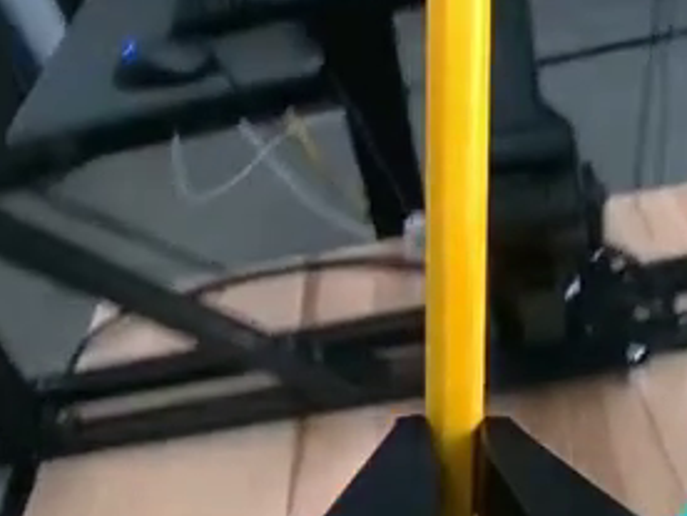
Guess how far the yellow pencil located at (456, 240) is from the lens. 9.7 cm
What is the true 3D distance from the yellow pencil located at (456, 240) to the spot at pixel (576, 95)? 266.9 cm
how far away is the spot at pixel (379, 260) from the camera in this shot 67.8 cm
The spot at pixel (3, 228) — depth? 46.8 cm
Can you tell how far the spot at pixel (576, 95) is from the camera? 260.9 cm
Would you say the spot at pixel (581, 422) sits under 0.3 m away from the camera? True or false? false
